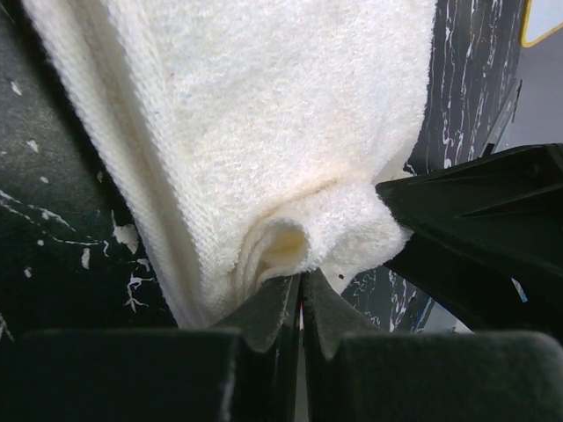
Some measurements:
Question: Is it the case that point (137,23) lies farther from the camera than point (286,169)?
Answer: no

Question: Is it the case that point (507,52) lies farther from the camera than point (318,177)?
Answer: yes

Question: Is it the case that point (460,173) lies farther from the camera than point (248,197)?
Answer: yes

Question: How far away does point (233,202) sit from the point where this was shot? In metres, please. Reply in plain English.
Answer: 0.110 m or so.

Question: Distance between point (137,23) and point (233,202) please
In metres, please. Reply in plain English.
Answer: Somewhere around 0.051 m.

